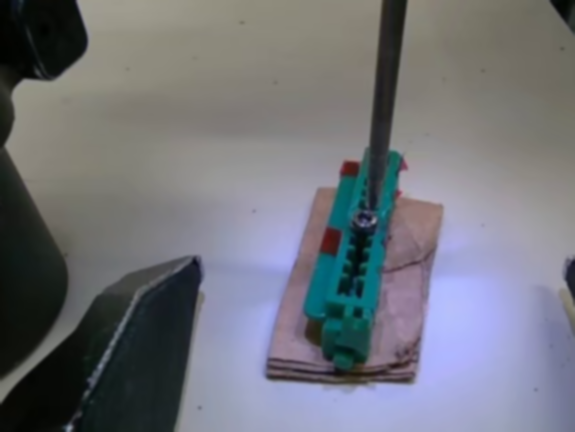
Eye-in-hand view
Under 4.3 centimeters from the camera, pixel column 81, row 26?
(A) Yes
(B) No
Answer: (B) No
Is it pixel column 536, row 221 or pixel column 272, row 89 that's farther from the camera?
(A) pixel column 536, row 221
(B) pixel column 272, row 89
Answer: (B) pixel column 272, row 89
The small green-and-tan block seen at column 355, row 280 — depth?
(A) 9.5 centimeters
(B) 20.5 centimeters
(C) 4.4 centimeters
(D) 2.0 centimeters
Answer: (A) 9.5 centimeters
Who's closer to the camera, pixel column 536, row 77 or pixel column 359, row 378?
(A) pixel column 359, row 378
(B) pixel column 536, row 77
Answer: (A) pixel column 359, row 378
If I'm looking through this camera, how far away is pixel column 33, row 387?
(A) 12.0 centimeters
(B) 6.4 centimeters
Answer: (B) 6.4 centimeters
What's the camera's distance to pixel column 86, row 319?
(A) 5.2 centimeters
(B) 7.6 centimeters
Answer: (B) 7.6 centimeters
